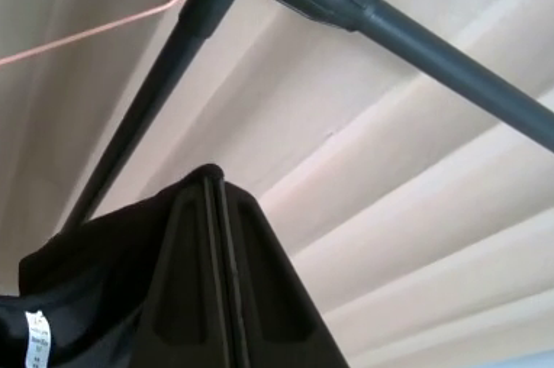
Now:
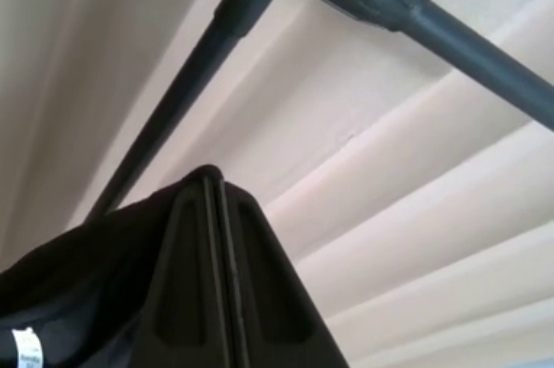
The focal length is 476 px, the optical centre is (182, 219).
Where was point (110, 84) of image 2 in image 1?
[94, 87]
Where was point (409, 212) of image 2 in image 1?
[392, 209]
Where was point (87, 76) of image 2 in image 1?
[71, 78]
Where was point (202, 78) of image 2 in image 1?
[170, 79]
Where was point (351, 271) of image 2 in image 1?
[339, 269]
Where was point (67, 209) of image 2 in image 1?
[55, 211]
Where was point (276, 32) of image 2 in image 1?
[255, 33]
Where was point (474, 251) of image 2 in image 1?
[458, 247]
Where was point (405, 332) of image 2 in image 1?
[394, 329]
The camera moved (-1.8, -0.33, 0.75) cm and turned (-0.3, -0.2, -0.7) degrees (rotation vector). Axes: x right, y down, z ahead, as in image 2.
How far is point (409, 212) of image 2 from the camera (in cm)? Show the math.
Same point in image 1: (392, 209)
Lens distortion: small
With the camera's turn undone = (392, 209) rotated by (0.3, 0.2, 0.7) degrees = (394, 209)
Shift in x = 394 - 409 = -15 px
Pixels from centre = 394 - 182 = 212 px
Depth = (focal length * move right - pixels from centre * move ahead) / shift = (476 * (-1.8) - 212 * 0.75) / (-15) = (-856.8 - 159) / (-15) = -1015.8 / (-15) = 67.7 cm
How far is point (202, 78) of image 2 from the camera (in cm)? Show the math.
Same point in image 1: (170, 79)
Lens distortion: small
With the camera's turn undone = (170, 79) rotated by (0.3, 0.2, 0.7) degrees = (173, 76)
Shift in x = 173 - 202 = -29 px
Pixels from centre = 173 - 182 = -9 px
Depth = (focal length * move right - pixels from centre * move ahead) / shift = (476 * (-1.8) - (-9) * 0.75) / (-29) = (-856.8 - (-6.75)) / (-29) = -850.05 / (-29) = 29.3 cm
